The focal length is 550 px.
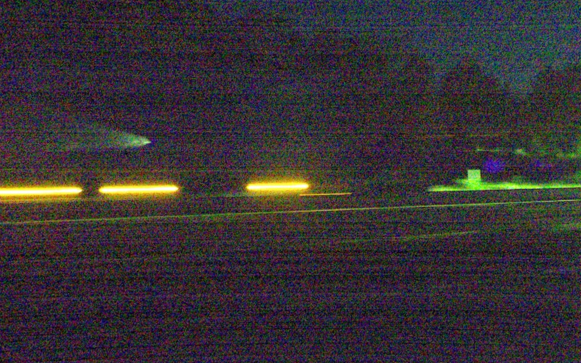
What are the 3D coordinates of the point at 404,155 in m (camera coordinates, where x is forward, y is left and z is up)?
(50.84, -10.72, 2.31)

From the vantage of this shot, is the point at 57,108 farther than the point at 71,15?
No

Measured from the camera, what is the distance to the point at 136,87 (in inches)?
525

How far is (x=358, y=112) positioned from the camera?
1583 cm

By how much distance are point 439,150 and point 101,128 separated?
42309 mm

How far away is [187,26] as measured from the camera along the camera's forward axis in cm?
2754

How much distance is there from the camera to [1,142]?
40.6 feet

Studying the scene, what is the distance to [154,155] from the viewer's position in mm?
13638

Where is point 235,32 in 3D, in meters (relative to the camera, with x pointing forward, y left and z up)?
(42.08, 4.06, 10.93)

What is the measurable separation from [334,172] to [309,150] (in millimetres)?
978

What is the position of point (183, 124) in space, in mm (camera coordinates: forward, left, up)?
(13851, 2597, 1365)

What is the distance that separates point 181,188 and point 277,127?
3.23m

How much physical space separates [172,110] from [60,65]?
8.42 ft

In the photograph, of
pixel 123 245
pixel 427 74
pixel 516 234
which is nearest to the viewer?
pixel 123 245

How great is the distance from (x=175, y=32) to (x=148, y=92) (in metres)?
14.7

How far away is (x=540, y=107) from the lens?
67.6 metres

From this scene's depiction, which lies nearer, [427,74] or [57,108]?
[57,108]

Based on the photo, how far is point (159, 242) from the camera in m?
5.79

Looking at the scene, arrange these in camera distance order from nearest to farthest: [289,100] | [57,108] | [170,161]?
[57,108], [170,161], [289,100]

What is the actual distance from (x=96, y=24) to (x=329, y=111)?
16362 mm

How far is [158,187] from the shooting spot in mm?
13685

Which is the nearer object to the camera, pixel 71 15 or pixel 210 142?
pixel 210 142

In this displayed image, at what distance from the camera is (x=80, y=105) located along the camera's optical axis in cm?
1291
